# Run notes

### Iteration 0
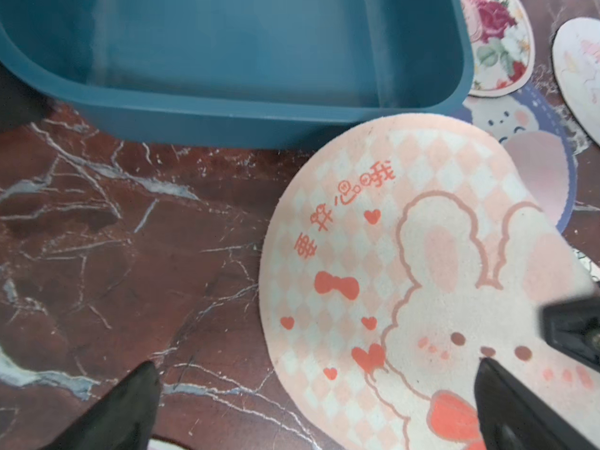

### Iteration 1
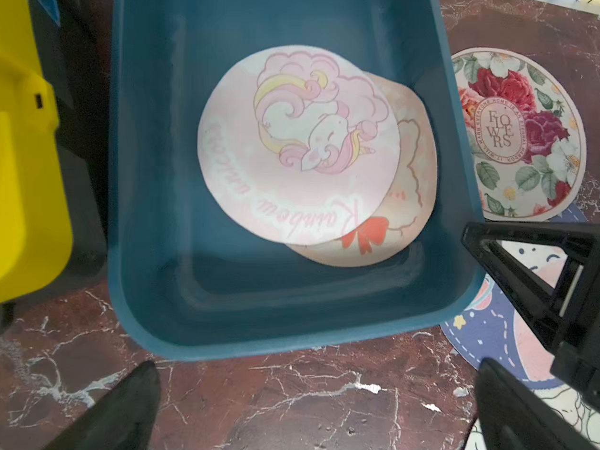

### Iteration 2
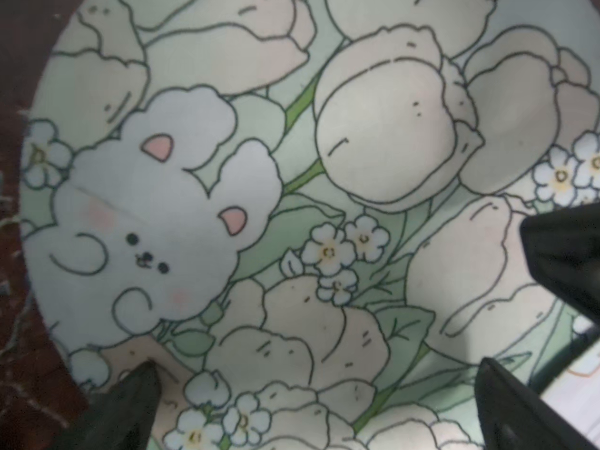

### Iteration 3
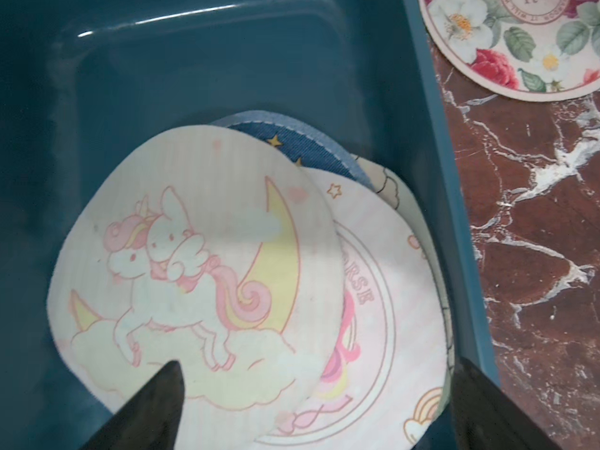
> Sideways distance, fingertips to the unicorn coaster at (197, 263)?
7.0 cm to the left.
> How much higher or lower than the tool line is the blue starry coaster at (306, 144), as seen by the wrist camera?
2.0 cm up.
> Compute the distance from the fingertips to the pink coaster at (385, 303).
Approximately 9.5 cm.
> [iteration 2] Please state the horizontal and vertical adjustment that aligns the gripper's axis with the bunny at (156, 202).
4.5 cm to the left, 4.5 cm up.
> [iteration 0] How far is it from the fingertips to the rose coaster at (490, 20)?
Approximately 35.9 cm.
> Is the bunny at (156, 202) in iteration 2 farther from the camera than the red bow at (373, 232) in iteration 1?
No.
